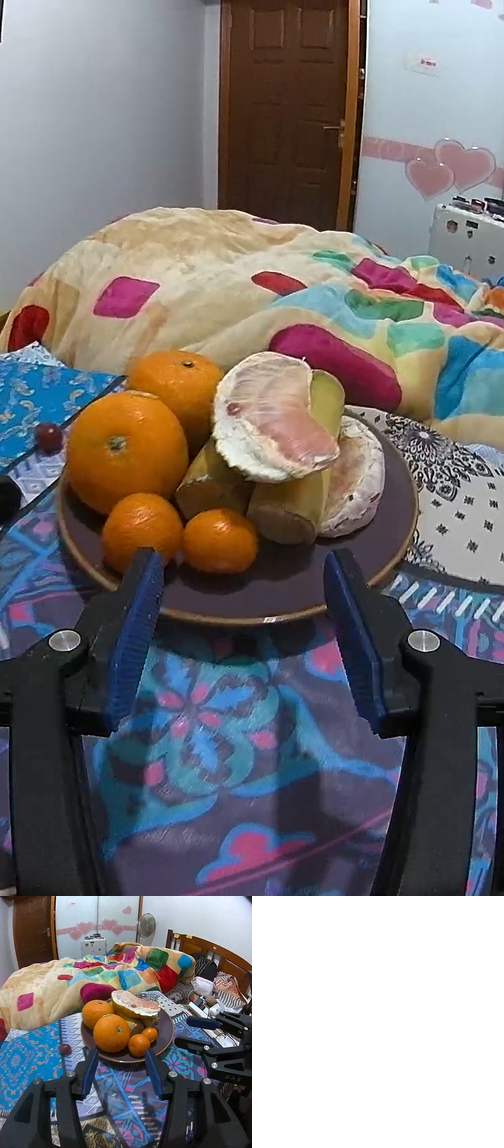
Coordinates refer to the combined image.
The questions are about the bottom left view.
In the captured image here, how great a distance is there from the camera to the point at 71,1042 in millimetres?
226

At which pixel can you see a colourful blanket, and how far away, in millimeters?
(83,981), 426 millimeters

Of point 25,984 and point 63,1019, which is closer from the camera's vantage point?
point 63,1019

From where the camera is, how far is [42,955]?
5.505ft

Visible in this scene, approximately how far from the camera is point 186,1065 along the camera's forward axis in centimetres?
19.4

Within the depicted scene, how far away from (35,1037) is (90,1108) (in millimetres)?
201

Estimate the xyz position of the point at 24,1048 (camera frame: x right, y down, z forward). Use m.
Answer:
(-0.230, 0.062, 0.192)

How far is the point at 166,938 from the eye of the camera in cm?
135.7

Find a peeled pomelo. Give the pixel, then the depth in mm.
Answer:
[134, 1004], 216 mm

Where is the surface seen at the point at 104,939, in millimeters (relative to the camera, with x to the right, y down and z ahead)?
(-295, -1170, 1362)

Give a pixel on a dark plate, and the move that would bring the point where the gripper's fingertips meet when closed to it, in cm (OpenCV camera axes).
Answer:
(168, 1029), offset (9.3, -1.7, 10.5)

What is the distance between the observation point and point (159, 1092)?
0.063 m

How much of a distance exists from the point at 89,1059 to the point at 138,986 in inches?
19.81

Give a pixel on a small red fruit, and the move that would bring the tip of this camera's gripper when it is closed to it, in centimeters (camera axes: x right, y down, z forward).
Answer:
(65, 1049), offset (-10.9, 1.8, 6.8)

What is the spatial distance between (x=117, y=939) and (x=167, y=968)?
5.429ft

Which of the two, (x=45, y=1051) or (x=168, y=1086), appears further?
(x=45, y=1051)

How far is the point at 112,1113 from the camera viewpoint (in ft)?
0.430

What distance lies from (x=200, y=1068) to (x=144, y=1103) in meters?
0.129

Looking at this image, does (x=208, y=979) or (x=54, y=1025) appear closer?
(x=54, y=1025)

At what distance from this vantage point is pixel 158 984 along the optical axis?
0.585 metres

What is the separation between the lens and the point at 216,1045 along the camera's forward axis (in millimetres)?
225
